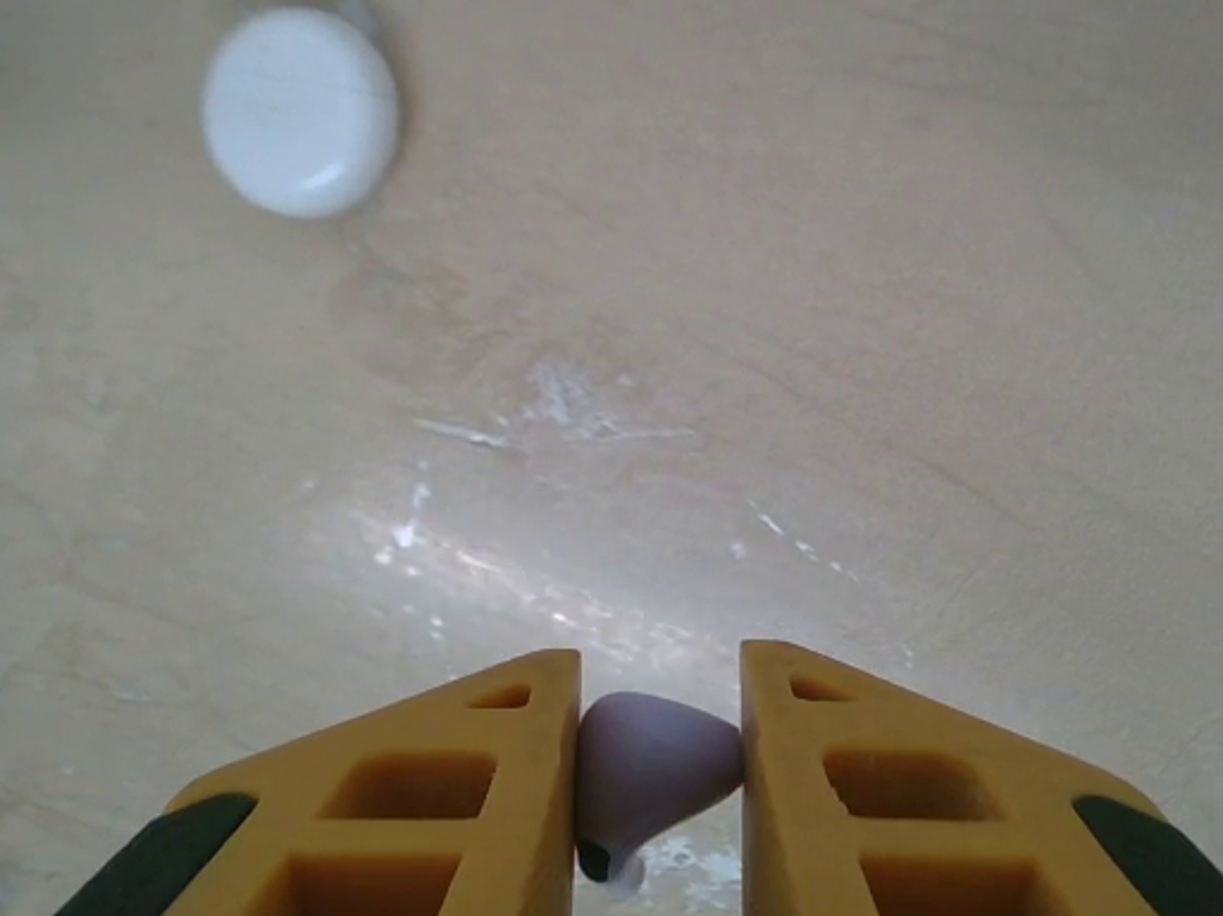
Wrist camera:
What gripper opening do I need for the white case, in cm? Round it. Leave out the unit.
5
